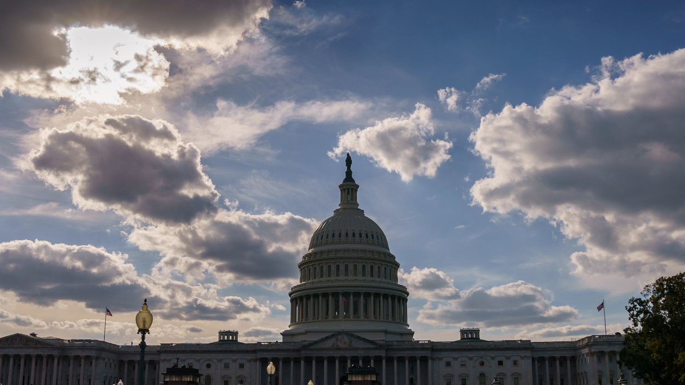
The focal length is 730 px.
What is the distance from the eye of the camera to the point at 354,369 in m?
67.3

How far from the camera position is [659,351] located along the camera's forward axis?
76.1 m

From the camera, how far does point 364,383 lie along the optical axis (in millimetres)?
66259

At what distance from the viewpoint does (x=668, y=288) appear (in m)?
76.9

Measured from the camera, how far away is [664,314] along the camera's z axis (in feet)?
255

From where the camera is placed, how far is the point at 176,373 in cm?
7011
